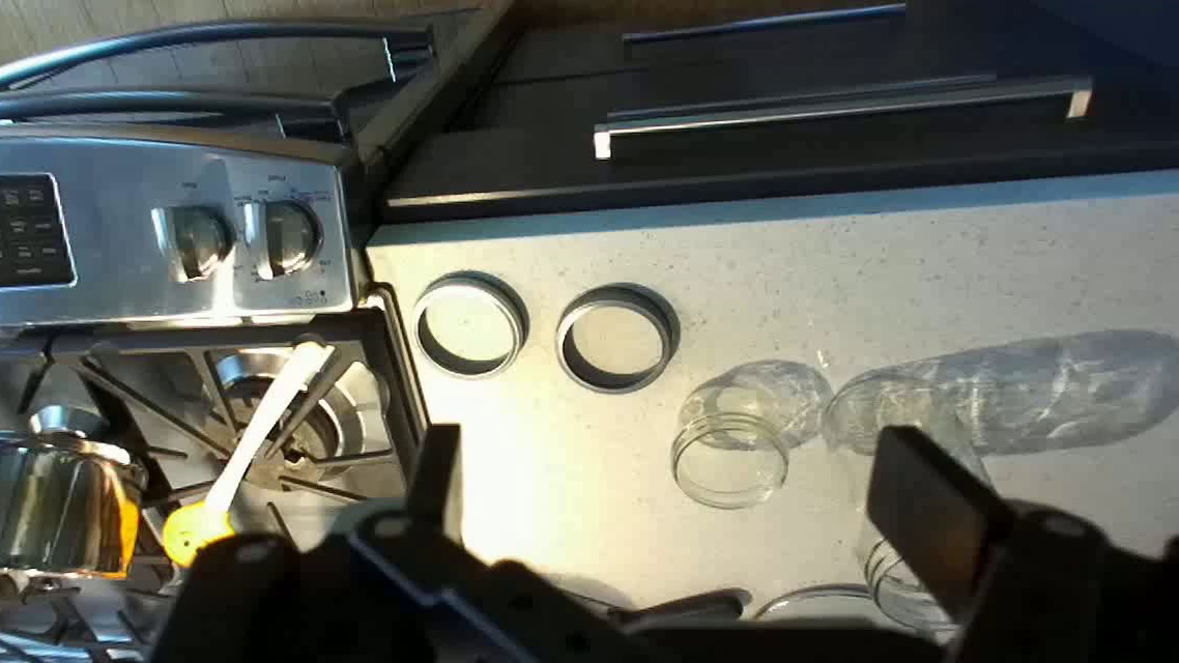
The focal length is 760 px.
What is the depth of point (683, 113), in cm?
57.8
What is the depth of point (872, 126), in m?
0.551
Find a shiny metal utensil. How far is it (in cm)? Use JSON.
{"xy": [30, 498], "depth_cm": 61.7}
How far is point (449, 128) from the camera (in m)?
0.821
